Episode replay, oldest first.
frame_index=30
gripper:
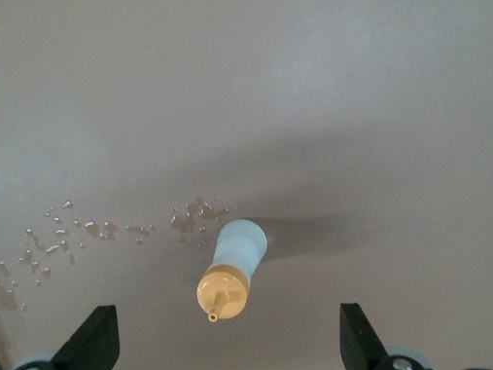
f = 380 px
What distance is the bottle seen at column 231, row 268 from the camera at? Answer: 16.0 inches
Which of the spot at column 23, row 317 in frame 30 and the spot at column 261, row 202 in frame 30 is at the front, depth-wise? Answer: the spot at column 261, row 202 in frame 30
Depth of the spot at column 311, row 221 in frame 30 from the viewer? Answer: 20.9 inches
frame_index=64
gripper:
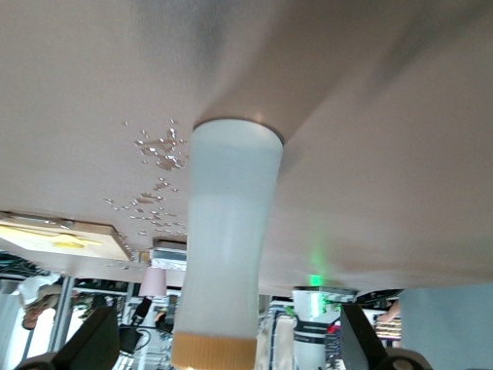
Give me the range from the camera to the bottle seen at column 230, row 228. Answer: 9.6 inches
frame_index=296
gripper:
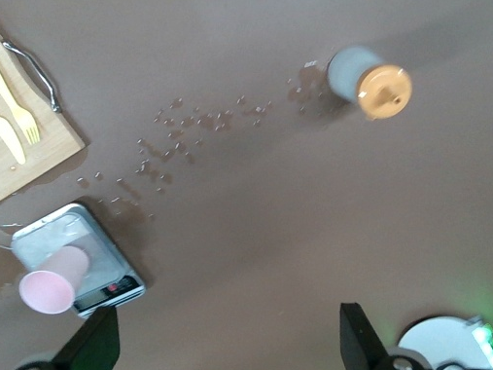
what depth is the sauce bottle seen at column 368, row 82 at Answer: 14.8 inches
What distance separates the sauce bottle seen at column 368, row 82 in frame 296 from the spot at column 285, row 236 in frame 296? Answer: 13.0 inches
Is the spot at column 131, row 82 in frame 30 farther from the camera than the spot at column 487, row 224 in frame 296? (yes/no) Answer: no
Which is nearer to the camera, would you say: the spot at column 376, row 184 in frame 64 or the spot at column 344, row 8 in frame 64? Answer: the spot at column 344, row 8 in frame 64
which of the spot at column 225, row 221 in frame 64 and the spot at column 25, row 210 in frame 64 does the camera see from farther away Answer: the spot at column 25, row 210 in frame 64
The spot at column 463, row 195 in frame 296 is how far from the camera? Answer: 23.3 inches
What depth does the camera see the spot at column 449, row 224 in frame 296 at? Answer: 24.2 inches
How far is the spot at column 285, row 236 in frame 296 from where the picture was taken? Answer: 25.1 inches
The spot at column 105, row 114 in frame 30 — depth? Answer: 21.2 inches
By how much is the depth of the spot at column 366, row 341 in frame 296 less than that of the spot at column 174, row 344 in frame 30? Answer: 19.1 inches
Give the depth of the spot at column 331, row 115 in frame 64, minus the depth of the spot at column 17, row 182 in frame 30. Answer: -13.2 inches
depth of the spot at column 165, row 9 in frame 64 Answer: 6.7 inches
